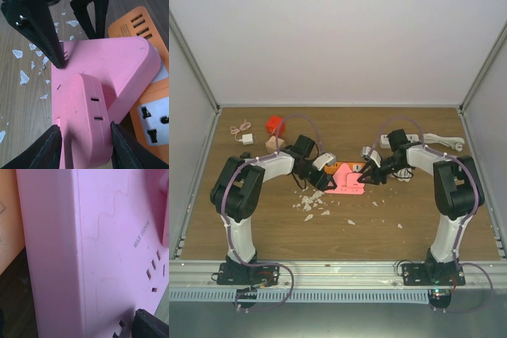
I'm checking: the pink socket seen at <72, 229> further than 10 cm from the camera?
no
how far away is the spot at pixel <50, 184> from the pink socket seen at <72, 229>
It's about 1.5 cm.
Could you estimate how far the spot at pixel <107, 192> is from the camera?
I'd estimate 6.8 cm.
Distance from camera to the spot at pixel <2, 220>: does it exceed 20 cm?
no
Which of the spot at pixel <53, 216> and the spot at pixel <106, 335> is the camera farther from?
The spot at pixel <106, 335>, I'd say.
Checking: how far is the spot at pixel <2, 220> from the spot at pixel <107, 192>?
4.0 cm or so.
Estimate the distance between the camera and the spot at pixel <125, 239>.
Depth: 8.0 cm.
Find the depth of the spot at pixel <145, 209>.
8.8 cm or so.
